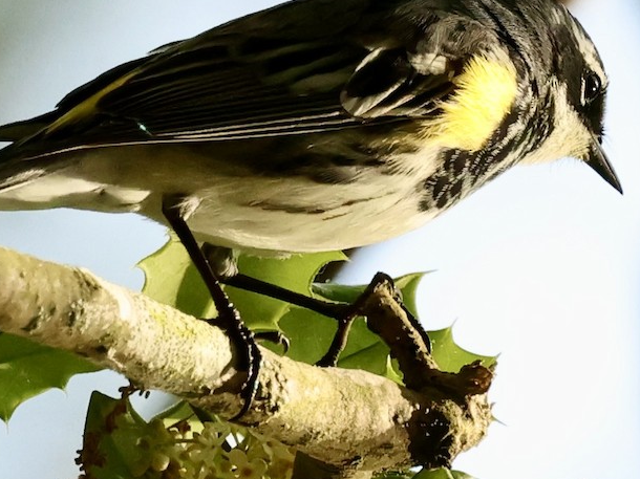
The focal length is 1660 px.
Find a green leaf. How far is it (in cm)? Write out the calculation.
Position in the image: (295, 320)
Opposite edges: (139, 264), (496, 360)
Size in pixels = √((496 - 139)² + (360 - 264)²) = 370 px
True size ≈ 6.0 cm
Distance = focal length × true size / size in pixels = 1660 × 6.0 / 370 = 26.9 cm
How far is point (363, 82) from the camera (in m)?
0.275
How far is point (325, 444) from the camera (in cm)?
22.6
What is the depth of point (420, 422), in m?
0.237
